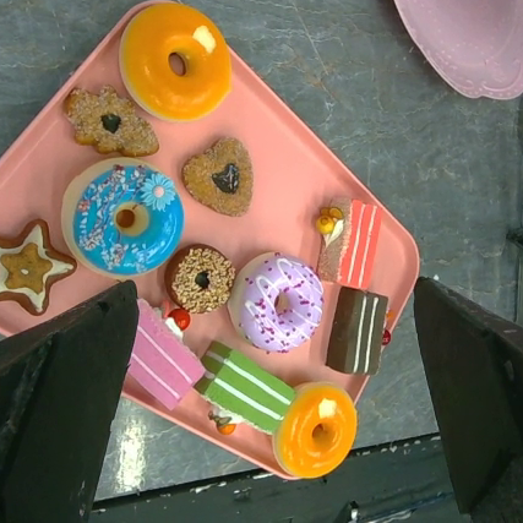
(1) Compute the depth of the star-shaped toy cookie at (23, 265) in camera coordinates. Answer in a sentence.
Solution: Its depth is about 25.3 centimeters.
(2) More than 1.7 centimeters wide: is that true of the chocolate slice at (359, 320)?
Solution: yes
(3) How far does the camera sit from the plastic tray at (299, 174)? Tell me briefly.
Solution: Depth: 36.5 centimeters.
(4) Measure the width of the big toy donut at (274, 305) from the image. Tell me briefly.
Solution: Approximately 6.6 centimeters.
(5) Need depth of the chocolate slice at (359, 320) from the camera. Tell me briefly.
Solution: Looks like 37.1 centimeters.
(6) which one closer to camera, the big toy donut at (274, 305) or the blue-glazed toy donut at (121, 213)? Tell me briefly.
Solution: Should be the blue-glazed toy donut.
